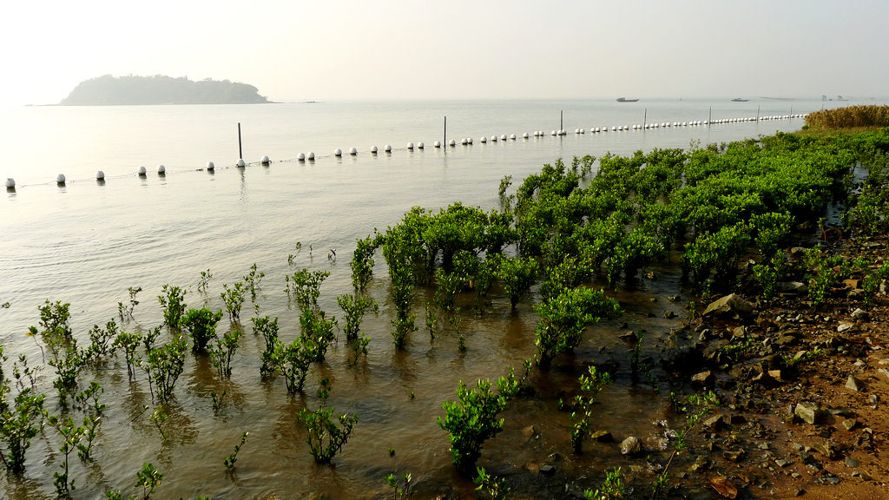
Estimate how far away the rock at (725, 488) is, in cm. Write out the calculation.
Endpoints: (712, 477), (737, 497)
True size ~ 35.9 cm
Size in the image = sqrt((737 - 712)**2 + (497 - 477)**2) = 32 px
Focal length ~ 510 px
Distance from the camera = focal length * true size / size in the image = 510 * 35.9 / 32 = 572.2 cm
